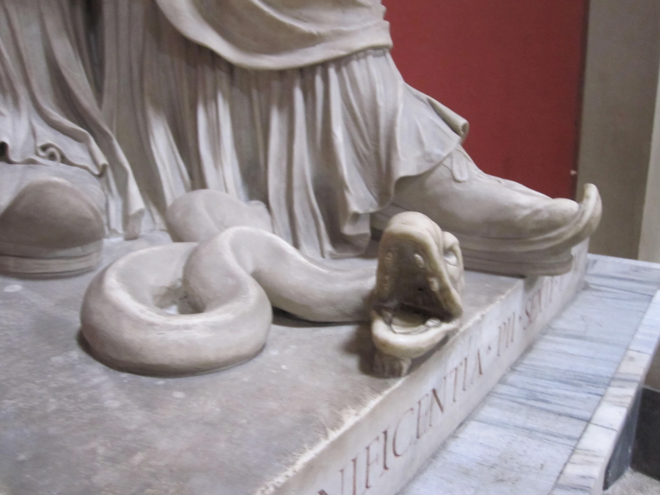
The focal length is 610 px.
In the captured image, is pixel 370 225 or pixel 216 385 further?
pixel 370 225

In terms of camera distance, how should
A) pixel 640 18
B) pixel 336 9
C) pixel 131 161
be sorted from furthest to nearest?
pixel 640 18, pixel 131 161, pixel 336 9

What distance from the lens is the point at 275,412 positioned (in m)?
0.83

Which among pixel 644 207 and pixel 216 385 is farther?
pixel 644 207

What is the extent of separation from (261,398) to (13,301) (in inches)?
23.7

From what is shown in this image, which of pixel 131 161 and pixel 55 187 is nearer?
pixel 55 187

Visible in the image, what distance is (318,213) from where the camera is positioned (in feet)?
4.57

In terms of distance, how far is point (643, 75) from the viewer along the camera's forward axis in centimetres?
222

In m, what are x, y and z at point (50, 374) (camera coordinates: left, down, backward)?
(0.42, 0.19, -0.92)

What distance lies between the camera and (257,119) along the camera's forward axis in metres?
1.43

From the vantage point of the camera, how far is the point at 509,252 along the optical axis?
1348 mm

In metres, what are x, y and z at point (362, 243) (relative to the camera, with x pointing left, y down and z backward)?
(-0.07, -0.01, -1.41)

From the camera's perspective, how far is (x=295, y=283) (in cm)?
106

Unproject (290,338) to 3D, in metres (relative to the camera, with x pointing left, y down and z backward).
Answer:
(0.07, 0.16, -1.05)

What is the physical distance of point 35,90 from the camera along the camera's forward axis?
145 cm

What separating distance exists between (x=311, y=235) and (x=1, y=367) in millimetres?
688

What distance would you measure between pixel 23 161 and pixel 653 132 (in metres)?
2.07

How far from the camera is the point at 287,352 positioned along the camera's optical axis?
3.28 feet

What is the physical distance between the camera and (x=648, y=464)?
1.97 m

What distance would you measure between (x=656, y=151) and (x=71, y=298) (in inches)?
80.6

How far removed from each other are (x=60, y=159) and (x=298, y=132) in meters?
0.56

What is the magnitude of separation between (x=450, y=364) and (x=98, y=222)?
746 mm

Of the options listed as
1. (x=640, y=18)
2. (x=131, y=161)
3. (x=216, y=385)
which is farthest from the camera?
(x=640, y=18)
